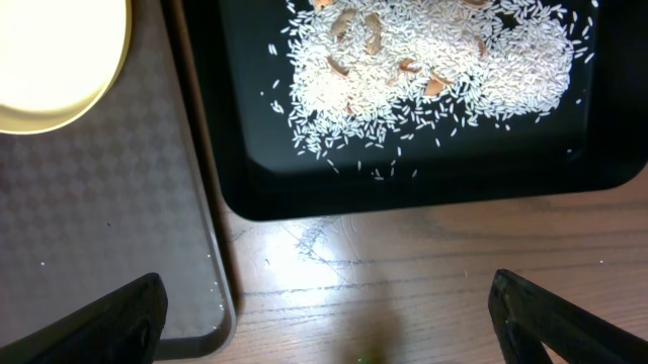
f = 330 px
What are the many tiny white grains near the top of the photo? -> They look like grains of uncooked rice.
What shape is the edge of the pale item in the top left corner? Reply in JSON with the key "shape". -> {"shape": "curved"}
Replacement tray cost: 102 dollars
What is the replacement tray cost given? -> 102 dollars
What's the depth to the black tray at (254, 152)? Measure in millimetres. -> 253 millimetres
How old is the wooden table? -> Can't tell from the photo.
